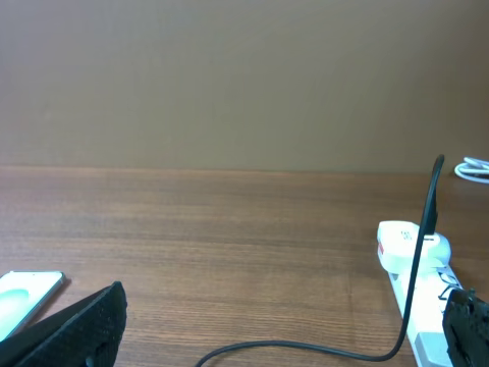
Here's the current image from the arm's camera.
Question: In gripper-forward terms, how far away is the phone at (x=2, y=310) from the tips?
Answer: Around 161 millimeters forward.

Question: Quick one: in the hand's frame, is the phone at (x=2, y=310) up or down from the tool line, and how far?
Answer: It's 170 millimeters down.

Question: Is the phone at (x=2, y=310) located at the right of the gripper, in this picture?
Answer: no

